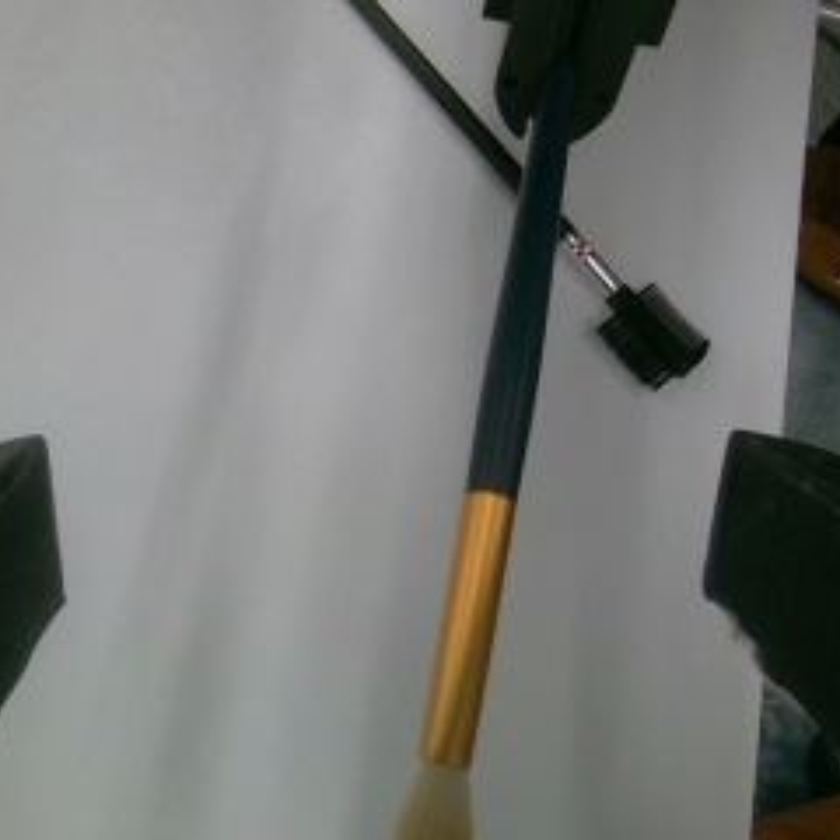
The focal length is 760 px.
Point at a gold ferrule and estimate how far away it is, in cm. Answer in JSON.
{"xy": [474, 586], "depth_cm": 10.7}
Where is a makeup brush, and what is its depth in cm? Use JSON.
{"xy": [649, 337], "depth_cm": 20.7}
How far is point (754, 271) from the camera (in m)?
0.22
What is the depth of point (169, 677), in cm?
17.7
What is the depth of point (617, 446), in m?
0.20
